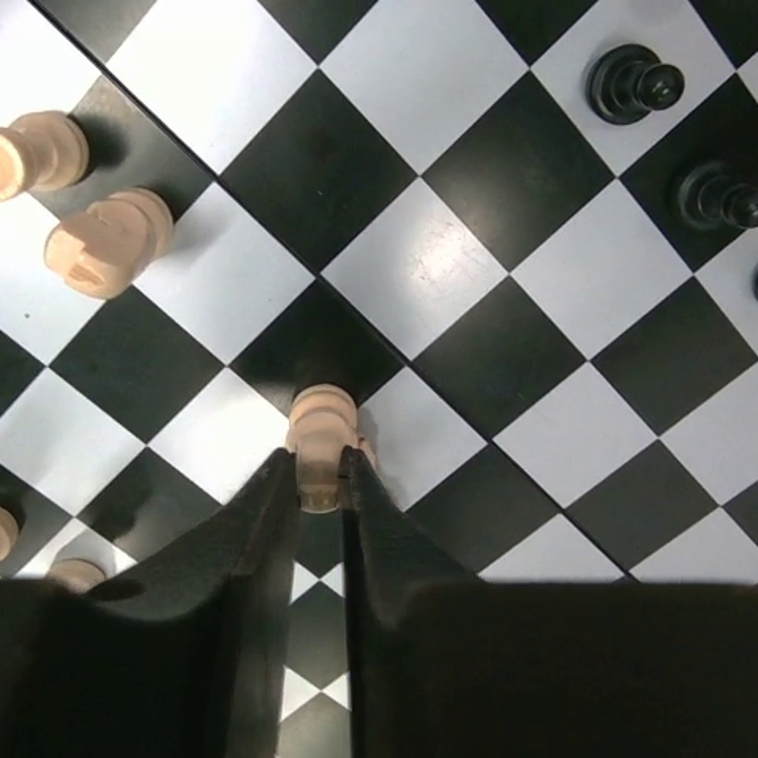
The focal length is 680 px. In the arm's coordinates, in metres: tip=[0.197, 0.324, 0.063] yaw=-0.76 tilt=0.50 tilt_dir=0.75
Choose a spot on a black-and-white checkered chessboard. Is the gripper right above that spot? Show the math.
Black-and-white checkered chessboard: at (433, 256)
Going straight down, the gripper lands at: (318, 464)
Error right in the image: about 0.028 m
Error up in the image: about 0.040 m
Image right, in the arm's axes = (cos(yaw), sin(yaw)) = (cos(-0.76), sin(-0.76)) = (0.725, -0.689)
Image up, in the arm's axes = (-sin(yaw), cos(yaw)) = (0.689, 0.725)
Move = error right * image right + error up * image up = 0.028 * (0.725, -0.689) + 0.040 * (0.689, 0.725) = (0.048, 0.010) m
New position = tip + move = (0.197, 0.324) + (0.048, 0.010) = (0.245, 0.334) m
Length of the move = sqrt(0.048^2 + 0.010^2) = 0.049 m
Lined up (within 0.02 m)? 0.049 >= 0.02, so no
